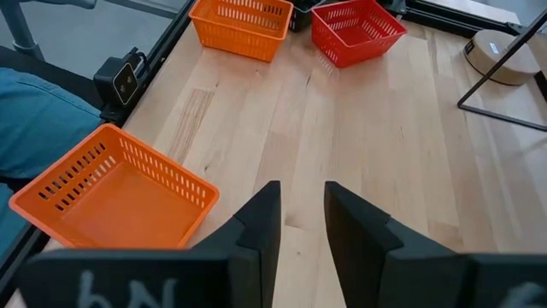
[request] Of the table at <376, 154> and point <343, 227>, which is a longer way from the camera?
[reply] The table at <376, 154>.
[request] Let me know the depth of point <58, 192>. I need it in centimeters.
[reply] About 26.8 centimeters.
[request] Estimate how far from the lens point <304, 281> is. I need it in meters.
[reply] About 0.300 meters.
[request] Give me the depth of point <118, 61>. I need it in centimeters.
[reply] About 34.6 centimeters.
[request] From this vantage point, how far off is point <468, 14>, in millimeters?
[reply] About 646 millimeters.
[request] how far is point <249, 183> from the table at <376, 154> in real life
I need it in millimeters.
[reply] About 195 millimeters.
